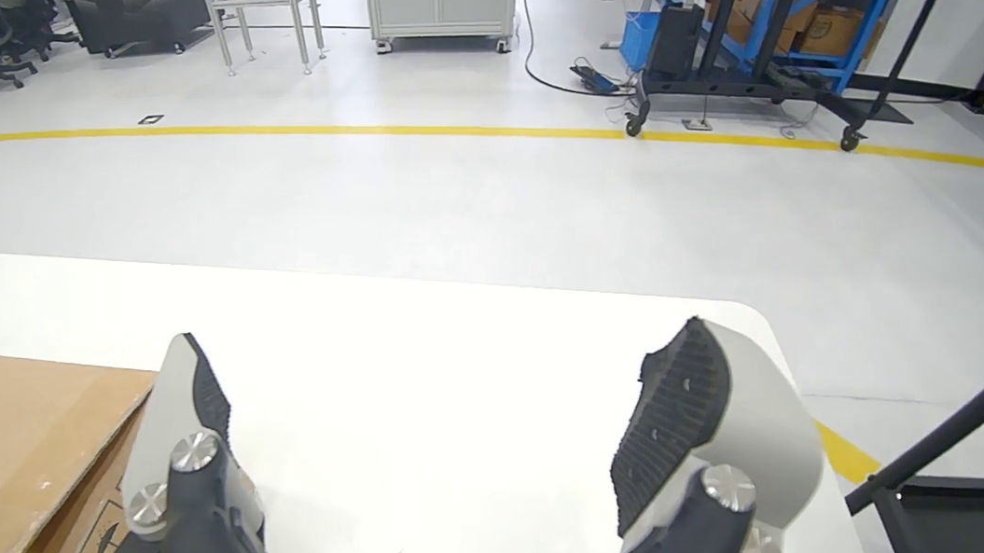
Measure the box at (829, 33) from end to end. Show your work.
Actual span: about 24.5 cm
Edges: (821, 54), (841, 7)
Span in pixels = sqrt((841 - 821)^2 + (54 - 7)^2) = 51 px
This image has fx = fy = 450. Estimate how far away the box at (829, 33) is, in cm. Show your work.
Depth = focal length * actual span / span in pixels = 450 * 24.5 / 51 = 216.2 cm
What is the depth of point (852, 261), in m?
1.392
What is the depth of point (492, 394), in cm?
41.7
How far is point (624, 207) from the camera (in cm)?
165.1
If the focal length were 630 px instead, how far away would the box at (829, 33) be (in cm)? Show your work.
Depth = focal length * actual span / span in pixels = 630 * 24.5 / 51 = 302.6 cm
